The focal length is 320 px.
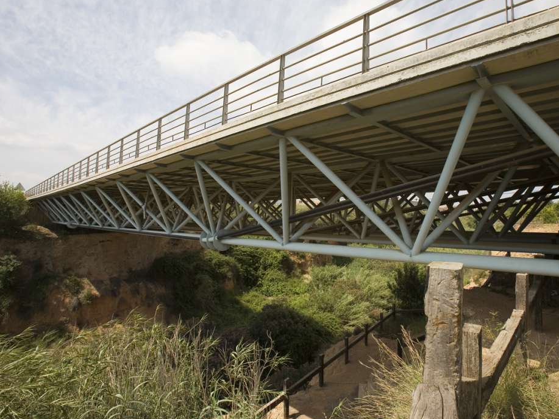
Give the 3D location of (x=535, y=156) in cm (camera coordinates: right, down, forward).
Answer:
(324, -68, 413)

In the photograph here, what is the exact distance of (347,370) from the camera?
10427 mm

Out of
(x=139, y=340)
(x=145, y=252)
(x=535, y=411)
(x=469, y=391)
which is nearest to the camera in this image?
(x=469, y=391)

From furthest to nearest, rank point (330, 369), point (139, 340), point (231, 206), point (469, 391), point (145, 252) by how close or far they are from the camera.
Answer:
point (145, 252) > point (231, 206) > point (330, 369) > point (139, 340) > point (469, 391)

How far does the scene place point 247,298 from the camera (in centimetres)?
2521

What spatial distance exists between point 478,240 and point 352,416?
461 centimetres

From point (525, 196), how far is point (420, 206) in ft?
9.23

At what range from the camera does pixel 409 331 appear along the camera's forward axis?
1145 centimetres

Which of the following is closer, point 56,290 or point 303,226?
point 303,226

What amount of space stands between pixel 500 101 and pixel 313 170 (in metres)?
5.20

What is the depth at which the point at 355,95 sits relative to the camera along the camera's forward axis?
12.6 ft

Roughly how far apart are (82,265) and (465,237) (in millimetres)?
20930

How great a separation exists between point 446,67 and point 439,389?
2.81 m

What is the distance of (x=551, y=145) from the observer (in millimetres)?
2827

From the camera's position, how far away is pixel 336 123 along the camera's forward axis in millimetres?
4455

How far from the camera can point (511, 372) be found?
179 inches

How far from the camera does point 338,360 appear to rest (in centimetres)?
1147

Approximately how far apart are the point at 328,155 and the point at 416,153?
5.91 ft

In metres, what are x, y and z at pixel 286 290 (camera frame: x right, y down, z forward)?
(0.53, 6.57, 26.27)

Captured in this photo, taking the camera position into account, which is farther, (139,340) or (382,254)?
(139,340)

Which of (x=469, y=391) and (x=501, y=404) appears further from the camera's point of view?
(x=501, y=404)

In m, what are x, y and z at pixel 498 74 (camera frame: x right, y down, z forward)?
(2.10, -1.30, 3.12)

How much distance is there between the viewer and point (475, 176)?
741 centimetres
